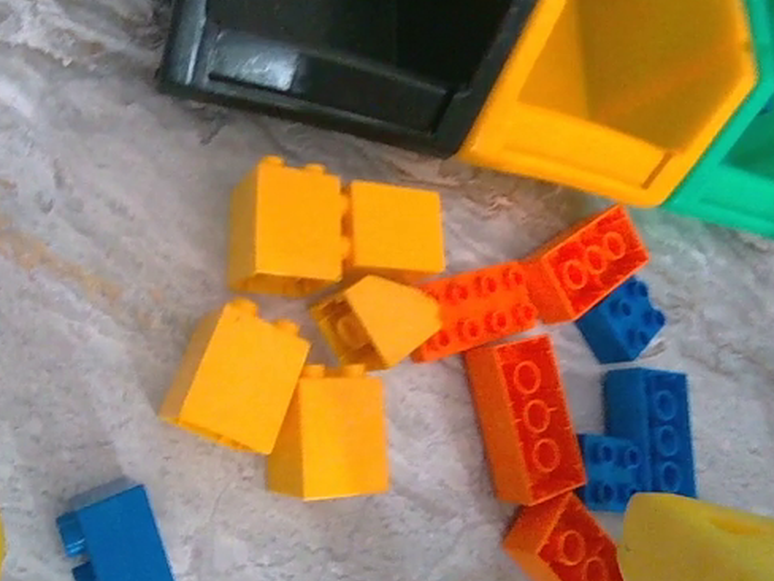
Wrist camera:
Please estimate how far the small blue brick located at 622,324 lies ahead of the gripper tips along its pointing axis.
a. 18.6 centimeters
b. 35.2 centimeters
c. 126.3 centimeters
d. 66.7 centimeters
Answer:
a
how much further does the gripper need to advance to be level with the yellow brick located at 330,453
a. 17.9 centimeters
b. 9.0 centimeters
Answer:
b
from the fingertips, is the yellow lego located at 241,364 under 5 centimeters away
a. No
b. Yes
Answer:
a
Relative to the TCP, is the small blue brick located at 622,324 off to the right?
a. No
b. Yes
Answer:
b
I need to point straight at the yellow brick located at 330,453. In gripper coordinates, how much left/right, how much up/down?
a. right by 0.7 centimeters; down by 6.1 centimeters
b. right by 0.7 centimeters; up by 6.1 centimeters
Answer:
a
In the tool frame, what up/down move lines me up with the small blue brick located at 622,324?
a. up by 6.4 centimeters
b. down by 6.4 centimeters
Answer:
b
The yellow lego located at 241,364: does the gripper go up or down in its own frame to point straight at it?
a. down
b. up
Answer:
a
